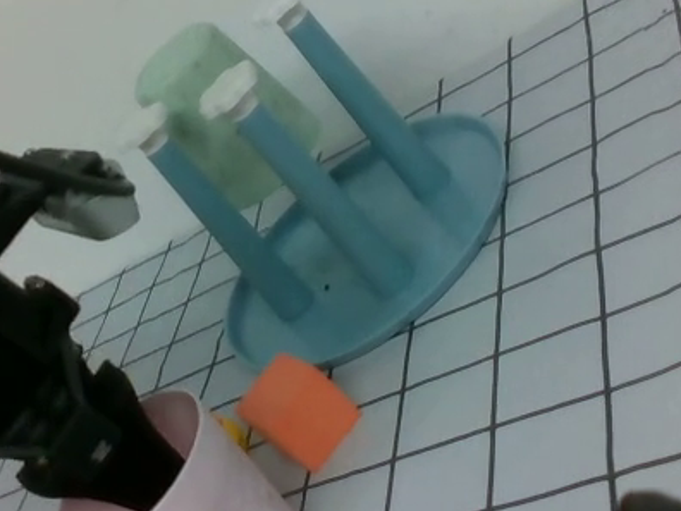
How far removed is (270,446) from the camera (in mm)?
444

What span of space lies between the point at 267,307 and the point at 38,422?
194 mm

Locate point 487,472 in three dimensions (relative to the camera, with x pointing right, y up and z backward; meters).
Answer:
(0.050, -0.075, -0.362)

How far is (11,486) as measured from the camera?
56.6 centimetres

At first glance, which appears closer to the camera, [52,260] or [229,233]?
[229,233]

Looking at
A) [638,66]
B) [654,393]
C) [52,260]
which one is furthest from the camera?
[52,260]

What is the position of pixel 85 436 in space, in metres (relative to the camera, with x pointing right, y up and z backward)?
(-0.084, -0.060, -0.336)

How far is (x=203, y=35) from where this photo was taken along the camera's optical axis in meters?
0.473

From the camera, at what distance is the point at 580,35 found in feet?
1.699

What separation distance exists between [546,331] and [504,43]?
21.6 cm

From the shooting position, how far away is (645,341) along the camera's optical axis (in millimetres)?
360

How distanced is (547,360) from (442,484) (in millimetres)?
59

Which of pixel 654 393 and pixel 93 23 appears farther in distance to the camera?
pixel 93 23

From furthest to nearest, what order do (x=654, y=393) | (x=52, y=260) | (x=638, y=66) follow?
(x=52, y=260) → (x=638, y=66) → (x=654, y=393)

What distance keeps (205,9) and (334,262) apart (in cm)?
16.6

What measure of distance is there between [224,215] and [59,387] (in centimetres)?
14.6

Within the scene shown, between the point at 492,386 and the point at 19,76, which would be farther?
the point at 19,76

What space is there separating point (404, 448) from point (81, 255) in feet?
1.158

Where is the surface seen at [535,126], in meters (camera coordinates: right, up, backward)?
(0.089, 0.059, -0.488)

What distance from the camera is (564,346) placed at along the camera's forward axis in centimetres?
38.1

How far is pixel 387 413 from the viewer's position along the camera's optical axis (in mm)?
413

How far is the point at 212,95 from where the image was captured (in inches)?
16.27

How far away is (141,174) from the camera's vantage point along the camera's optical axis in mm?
635
